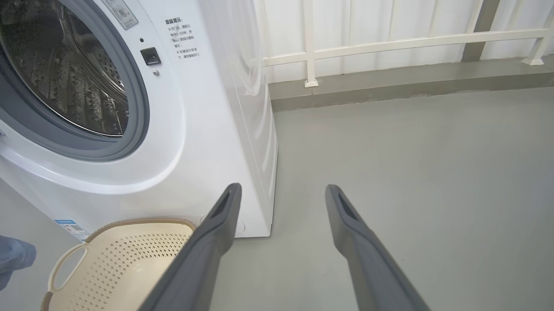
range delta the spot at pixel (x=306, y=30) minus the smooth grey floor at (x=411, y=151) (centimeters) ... 23.4
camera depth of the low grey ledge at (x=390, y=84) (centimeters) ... 97.6
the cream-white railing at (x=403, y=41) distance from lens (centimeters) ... 96.0
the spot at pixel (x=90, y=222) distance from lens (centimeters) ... 51.6
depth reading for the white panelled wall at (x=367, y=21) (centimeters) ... 94.3
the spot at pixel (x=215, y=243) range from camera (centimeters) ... 6.6
